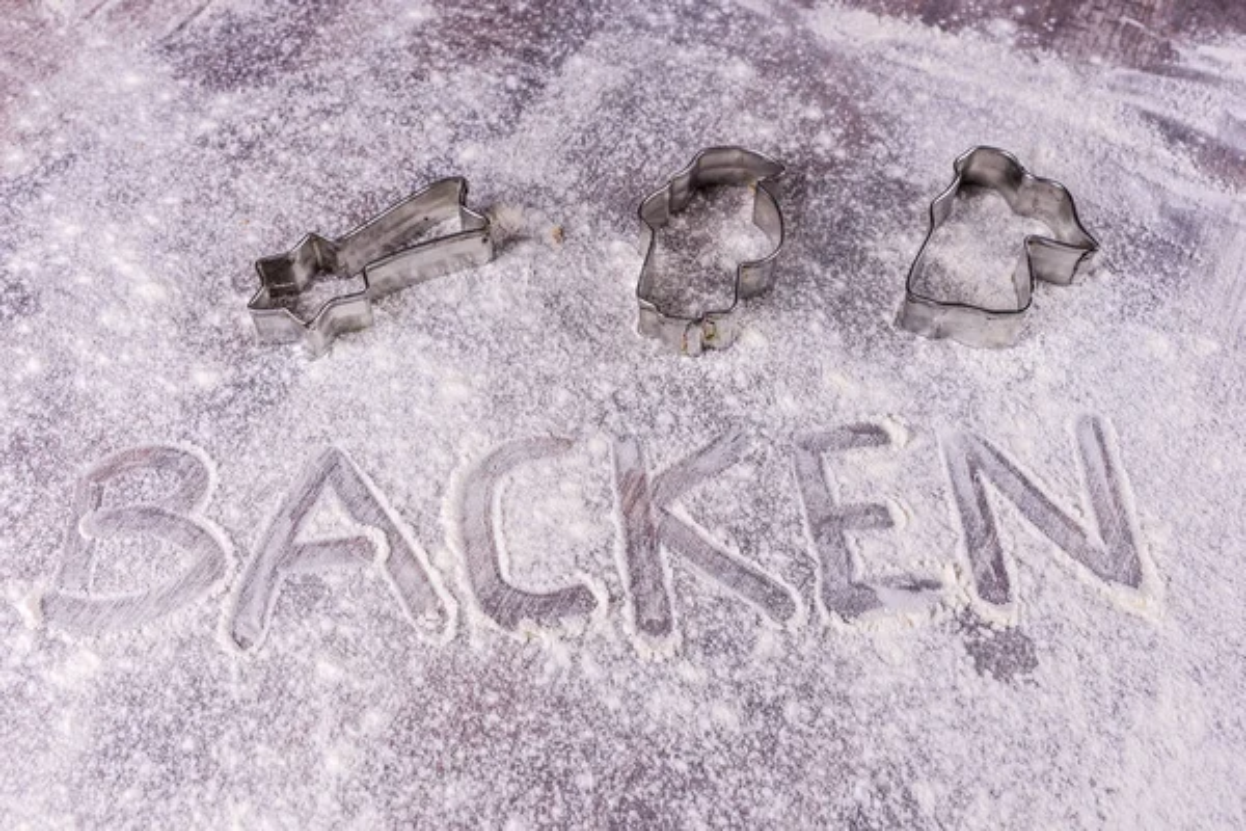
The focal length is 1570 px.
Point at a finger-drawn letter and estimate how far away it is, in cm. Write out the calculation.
Position in the image: (337, 551)
Endpoints: (256, 553), (422, 551)
Apparent size = sqrt((422 - 256)^2 + (553 - 551)^2) = 166 px
Real size ≈ 4.4 cm
Depth = focal length * real size / apparent size = 1570 * 4.4 / 166 = 41.6 cm
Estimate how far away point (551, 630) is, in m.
0.405
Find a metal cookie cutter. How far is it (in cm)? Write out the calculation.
Position in the image: (368, 260)
Endpoints: (254, 320), (476, 212)
Apparent size = sqrt((476 - 254)^2 + (320 - 212)^2) = 247 px
Real size ≈ 7.2 cm
Depth = focal length * real size / apparent size = 1570 * 7.2 / 247 = 45.8 cm
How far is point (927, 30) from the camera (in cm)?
52.7
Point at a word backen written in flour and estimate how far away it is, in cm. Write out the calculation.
Position in the image: (638, 534)
Endpoints: (65, 551), (1128, 518)
Apparent size = sqrt((1128 - 65)^2 + (551 - 518)^2) = 1064 px
Real size ≈ 28.3 cm
Depth = focal length * real size / apparent size = 1570 * 28.3 / 1064 = 41.8 cm
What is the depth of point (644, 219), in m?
0.464
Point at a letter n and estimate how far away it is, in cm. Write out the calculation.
Position in the image: (1043, 512)
Endpoints: (952, 491), (1134, 526)
Apparent size = sqrt((1134 - 952)^2 + (526 - 491)^2) = 185 px
Real size ≈ 5.0 cm
Depth = focal length * real size / apparent size = 1570 * 5.0 / 185 = 42.4 cm
